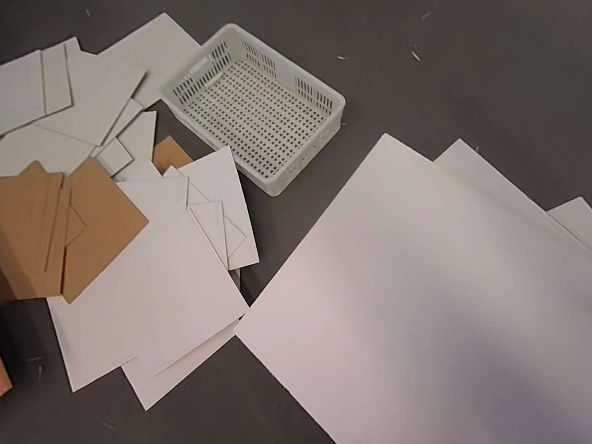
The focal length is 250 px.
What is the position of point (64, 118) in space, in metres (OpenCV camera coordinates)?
(-0.920, -0.413, 1.002)

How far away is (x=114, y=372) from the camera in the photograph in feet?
2.620

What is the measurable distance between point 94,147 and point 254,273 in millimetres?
791

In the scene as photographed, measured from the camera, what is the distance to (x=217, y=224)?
831 mm

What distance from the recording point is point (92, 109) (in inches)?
39.87

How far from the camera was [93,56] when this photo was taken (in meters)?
1.082

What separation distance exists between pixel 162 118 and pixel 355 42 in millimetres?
841

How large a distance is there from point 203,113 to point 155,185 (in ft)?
1.177

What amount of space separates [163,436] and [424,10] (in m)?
1.867

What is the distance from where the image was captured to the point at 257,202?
917mm

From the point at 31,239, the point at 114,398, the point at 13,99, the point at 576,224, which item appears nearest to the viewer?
the point at 576,224

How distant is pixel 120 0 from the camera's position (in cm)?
124.0

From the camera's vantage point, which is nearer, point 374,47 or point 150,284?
point 150,284

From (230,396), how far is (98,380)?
1.396 feet

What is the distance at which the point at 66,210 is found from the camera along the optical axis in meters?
0.906

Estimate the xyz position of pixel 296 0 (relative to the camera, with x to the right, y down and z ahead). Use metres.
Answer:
(0.004, -0.975, 1.112)

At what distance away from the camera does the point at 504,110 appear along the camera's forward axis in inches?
46.27

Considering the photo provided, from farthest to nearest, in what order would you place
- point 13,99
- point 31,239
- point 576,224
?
1. point 13,99
2. point 31,239
3. point 576,224

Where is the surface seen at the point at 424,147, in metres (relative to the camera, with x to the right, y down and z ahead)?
(0.527, -0.305, 1.034)

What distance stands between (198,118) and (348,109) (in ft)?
2.130

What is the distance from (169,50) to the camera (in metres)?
1.100

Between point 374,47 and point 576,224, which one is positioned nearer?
point 576,224

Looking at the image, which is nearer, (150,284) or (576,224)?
(576,224)
